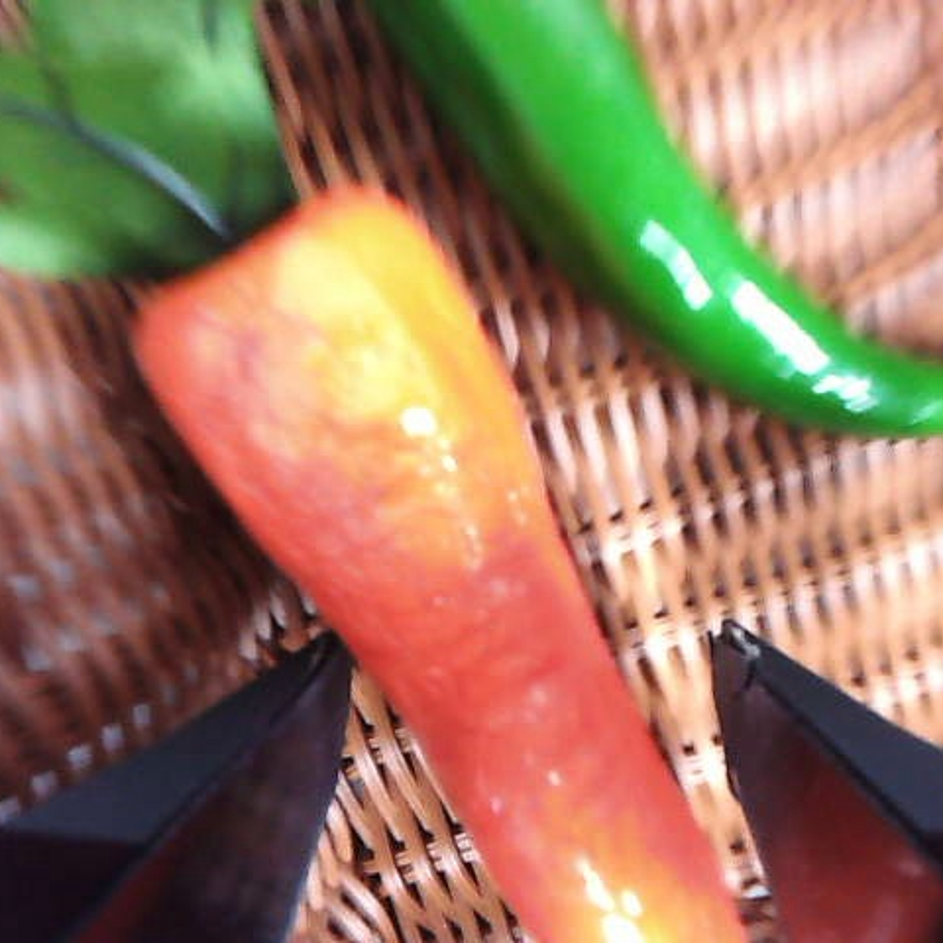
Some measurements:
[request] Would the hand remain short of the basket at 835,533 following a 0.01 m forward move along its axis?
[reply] Yes.
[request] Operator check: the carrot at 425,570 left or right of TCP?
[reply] Left.
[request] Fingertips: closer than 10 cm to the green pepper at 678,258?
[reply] Yes.
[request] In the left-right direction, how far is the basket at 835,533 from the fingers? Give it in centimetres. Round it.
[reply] 5 cm to the right.
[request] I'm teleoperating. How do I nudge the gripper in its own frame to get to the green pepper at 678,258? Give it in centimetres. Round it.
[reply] 2 cm to the right, then 6 cm up, then 1 cm forward.
